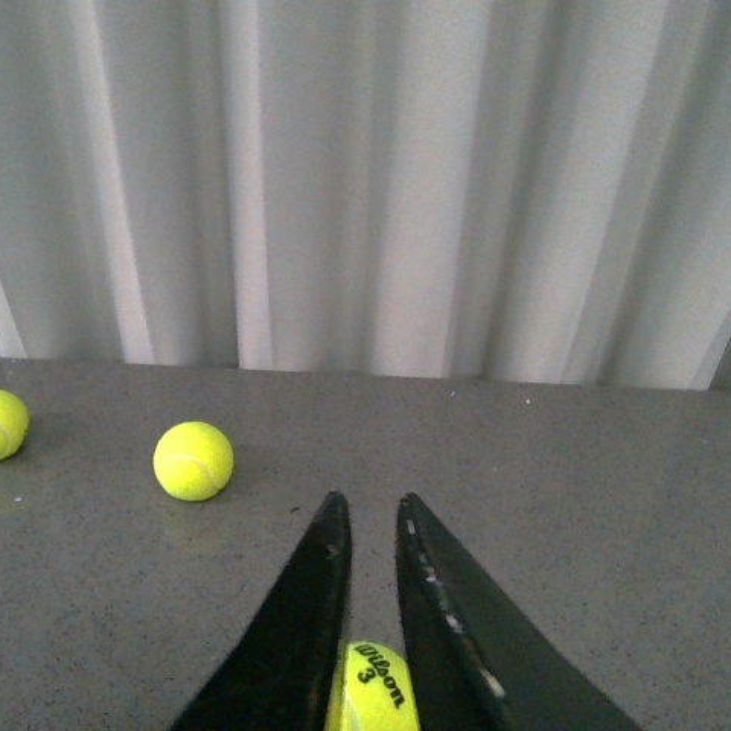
**Question:** How wide is the ball @ x=192, y=456 from the gripper's point of view?
**Answer:** 67 mm

**Question:** What distance separates the ball @ x=192, y=456 from the camera?
**Answer:** 503 mm

